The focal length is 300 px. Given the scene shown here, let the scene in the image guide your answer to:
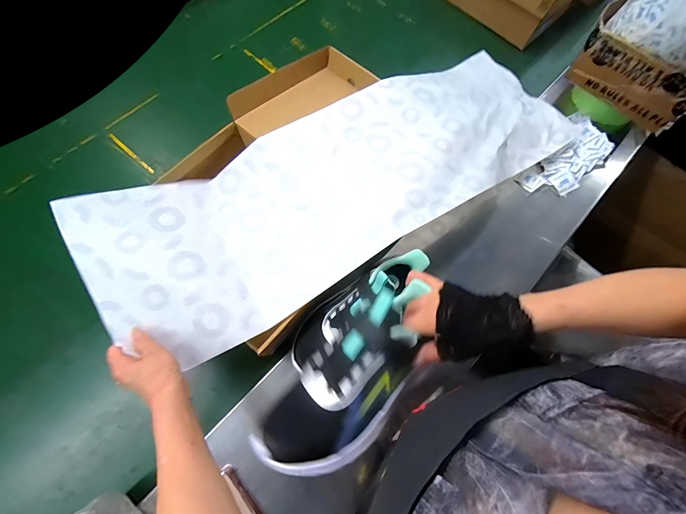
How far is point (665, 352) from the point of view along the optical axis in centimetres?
24.4

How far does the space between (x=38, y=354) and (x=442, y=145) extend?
762 millimetres

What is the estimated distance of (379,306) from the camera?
327 mm

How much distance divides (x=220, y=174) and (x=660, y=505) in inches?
22.94

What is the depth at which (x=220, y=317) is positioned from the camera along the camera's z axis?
41.3cm

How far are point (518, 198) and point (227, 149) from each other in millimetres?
586

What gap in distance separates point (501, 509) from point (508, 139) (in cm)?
61.6

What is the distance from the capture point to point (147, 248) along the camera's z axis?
0.420 meters

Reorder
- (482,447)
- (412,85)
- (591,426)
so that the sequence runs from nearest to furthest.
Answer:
(591,426) → (482,447) → (412,85)

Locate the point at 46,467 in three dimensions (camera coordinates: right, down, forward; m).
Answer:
(-0.447, 0.317, 0.454)

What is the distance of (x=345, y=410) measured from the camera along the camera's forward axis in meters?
0.308

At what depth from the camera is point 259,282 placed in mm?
444

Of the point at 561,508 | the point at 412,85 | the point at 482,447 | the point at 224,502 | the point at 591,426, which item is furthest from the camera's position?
the point at 412,85

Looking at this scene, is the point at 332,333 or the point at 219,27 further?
the point at 219,27

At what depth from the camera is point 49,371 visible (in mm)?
490

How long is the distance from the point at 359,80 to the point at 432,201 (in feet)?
1.035

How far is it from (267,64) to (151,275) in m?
0.580

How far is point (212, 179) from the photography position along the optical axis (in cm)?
52.4

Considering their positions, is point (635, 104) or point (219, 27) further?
point (219, 27)

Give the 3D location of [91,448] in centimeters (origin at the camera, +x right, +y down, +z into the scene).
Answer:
(-38.8, 29.6, 46.5)

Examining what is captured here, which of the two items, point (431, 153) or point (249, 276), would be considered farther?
point (431, 153)

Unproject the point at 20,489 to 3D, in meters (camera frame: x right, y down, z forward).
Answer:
(-0.479, 0.346, 0.448)

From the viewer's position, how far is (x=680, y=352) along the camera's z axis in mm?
232
